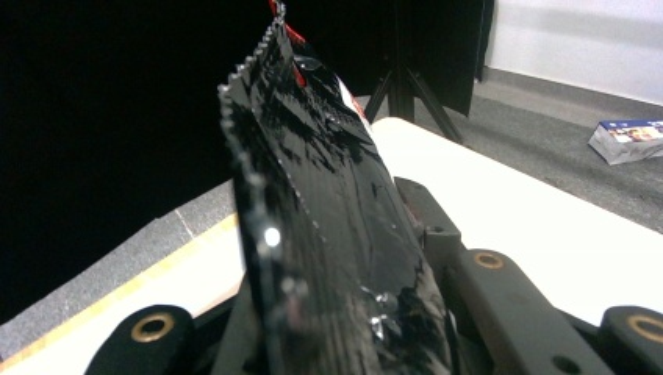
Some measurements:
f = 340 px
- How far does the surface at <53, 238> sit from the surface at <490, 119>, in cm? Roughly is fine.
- 159 cm
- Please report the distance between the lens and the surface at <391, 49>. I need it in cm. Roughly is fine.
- 124 cm
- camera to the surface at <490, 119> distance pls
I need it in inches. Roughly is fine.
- 56 in
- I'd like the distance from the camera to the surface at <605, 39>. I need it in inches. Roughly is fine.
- 47 in
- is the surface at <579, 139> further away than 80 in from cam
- No
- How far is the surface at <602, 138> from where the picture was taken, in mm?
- 1141 mm
